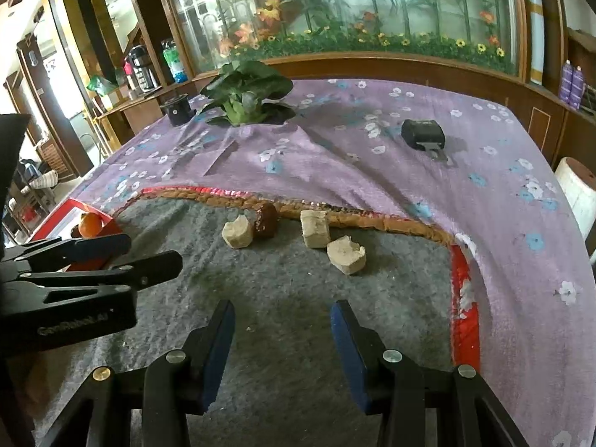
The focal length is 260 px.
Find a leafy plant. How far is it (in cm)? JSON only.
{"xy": [240, 88], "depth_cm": 34.5}
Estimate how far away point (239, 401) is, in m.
0.131
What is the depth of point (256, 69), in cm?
32.9
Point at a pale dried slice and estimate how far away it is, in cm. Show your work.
Location: (345, 254)
Opposite edges: (340, 238), (355, 272)
Size in the image = √((355 − 340)² + (272 − 238)²) = 37 px
Actual size ≈ 2.6 cm
Depth = focal length × actual size ÷ size in the image = 260 × 2.6 ÷ 37 = 18.3 cm
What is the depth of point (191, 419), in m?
0.125
